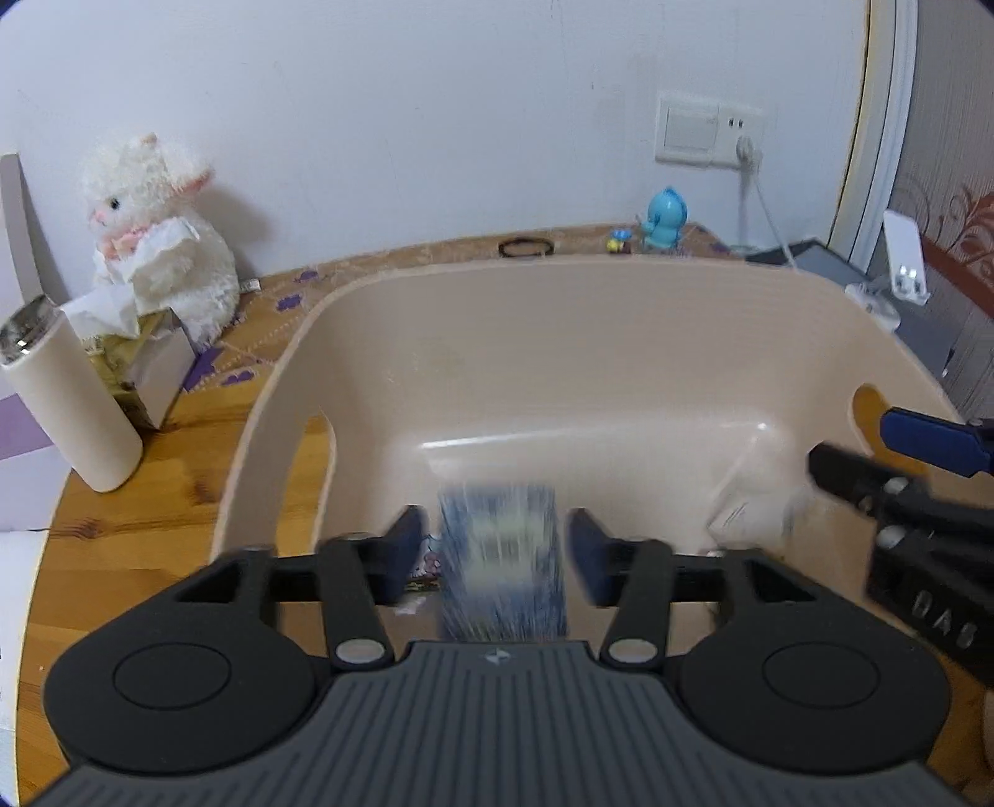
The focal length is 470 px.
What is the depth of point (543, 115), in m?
0.438
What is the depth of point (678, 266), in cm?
22.4
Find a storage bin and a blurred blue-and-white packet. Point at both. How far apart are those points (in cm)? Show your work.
Storage bin: at (560, 347), depth ≈ 25.6 cm
Blurred blue-and-white packet: at (502, 559), depth ≈ 13.3 cm
Offset in the image plane ≈ 8.4 cm
Depth offset = 25.6 - 13.3 = 12.3 cm
Total distance = √(offset in the image plane² + depth offset²) = √(8.4² + 12.3²) = 14.9 cm
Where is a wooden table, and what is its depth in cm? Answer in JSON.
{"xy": [125, 496], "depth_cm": 26.6}
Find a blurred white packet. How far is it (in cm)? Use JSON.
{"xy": [749, 515], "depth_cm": 24.0}
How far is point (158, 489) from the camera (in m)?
0.272
